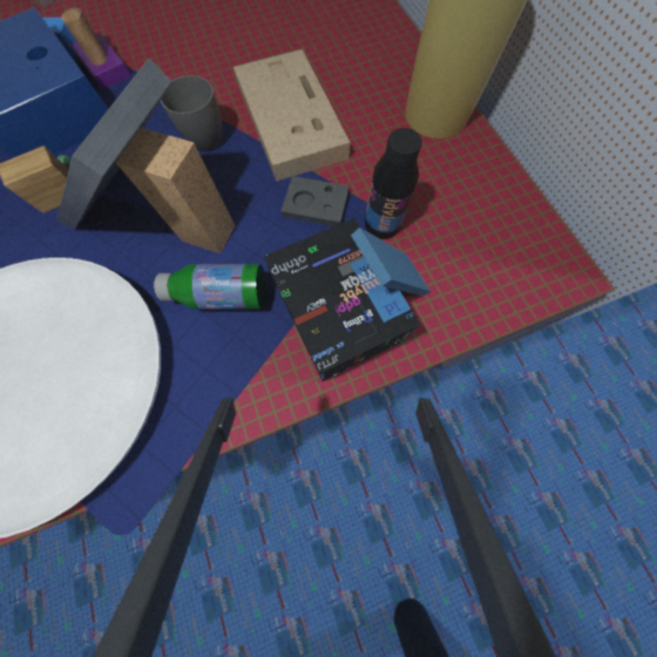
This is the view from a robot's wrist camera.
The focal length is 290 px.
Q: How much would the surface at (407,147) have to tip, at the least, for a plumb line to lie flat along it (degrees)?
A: 89
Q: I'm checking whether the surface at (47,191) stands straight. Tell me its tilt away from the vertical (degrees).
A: 0
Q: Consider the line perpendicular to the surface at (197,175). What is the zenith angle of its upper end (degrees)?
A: 90
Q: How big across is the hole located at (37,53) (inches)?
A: 1.0
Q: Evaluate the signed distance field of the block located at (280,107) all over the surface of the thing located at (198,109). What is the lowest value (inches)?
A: 1.6
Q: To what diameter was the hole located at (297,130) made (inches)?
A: 0.6
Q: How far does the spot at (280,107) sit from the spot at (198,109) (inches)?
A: 4.3
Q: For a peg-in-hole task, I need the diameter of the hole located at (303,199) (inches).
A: 1.1
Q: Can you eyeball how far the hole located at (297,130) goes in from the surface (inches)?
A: 0.3
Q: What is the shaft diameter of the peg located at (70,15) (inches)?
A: 0.9
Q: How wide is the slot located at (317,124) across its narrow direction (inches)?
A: 0.5
